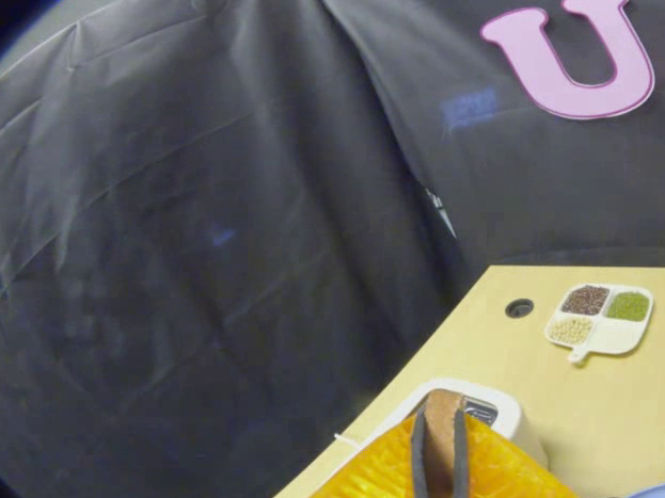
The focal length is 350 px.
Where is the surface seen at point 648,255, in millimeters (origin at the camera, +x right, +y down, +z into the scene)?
(628, -5, 497)

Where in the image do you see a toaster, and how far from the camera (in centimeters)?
(488, 412), 21.6 centimeters

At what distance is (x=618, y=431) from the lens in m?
0.240

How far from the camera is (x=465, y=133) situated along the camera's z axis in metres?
0.716

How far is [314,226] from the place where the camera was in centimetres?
79.6

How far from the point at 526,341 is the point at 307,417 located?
562 mm

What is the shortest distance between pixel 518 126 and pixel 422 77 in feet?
0.891

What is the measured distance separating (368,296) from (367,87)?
63.0 cm

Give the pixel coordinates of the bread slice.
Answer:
(444, 421)

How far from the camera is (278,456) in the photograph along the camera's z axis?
0.717m

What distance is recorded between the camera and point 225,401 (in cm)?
69.1

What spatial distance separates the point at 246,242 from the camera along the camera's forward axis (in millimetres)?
744

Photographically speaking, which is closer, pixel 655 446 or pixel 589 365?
pixel 655 446

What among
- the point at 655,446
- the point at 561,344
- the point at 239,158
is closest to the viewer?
the point at 655,446

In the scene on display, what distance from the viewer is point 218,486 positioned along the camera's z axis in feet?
2.133

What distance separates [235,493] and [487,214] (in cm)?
103.7

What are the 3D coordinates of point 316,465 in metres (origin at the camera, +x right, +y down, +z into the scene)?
(-0.055, 0.381, 0.456)

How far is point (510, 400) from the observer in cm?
21.1

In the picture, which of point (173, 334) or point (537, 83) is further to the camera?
point (173, 334)
